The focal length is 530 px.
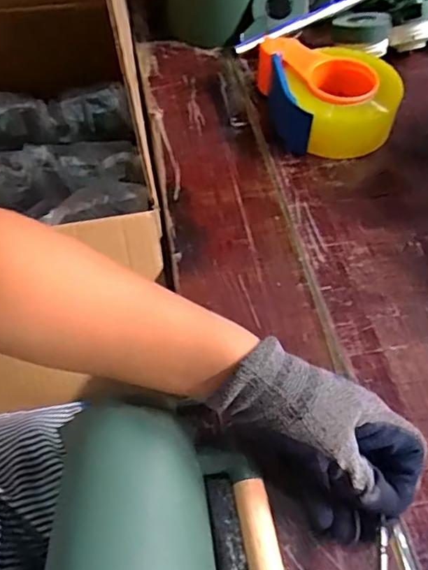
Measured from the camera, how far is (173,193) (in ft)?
1.854

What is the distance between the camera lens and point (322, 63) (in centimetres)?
61.7

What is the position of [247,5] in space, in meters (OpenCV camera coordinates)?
(0.046, -0.375, 0.724)

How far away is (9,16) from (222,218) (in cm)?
48.3

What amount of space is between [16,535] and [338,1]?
2.324 feet

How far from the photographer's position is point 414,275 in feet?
1.658

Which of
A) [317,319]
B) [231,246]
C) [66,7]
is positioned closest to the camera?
[317,319]

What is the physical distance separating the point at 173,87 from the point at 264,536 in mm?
550

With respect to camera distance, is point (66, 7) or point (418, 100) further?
point (66, 7)

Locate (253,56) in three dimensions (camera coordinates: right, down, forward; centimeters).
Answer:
(5.3, -30.2, 71.2)

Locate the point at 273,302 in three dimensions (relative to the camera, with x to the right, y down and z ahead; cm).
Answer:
(5.6, 1.6, 48.8)

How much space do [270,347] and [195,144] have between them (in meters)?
0.361

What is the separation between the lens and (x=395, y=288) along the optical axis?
0.498 metres

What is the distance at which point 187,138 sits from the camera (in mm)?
624

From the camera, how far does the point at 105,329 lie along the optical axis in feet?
1.044

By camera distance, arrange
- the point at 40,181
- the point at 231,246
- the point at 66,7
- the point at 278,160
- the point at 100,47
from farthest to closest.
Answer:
the point at 100,47 > the point at 66,7 > the point at 40,181 > the point at 278,160 > the point at 231,246

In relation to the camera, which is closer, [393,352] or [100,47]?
[393,352]

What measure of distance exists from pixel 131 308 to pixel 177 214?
0.819 feet

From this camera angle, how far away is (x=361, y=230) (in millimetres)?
538

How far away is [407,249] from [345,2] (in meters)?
0.374

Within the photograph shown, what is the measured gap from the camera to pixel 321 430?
1.038 ft

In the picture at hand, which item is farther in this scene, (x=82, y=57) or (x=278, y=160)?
(x=82, y=57)

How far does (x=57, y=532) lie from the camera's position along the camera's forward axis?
33.8 cm
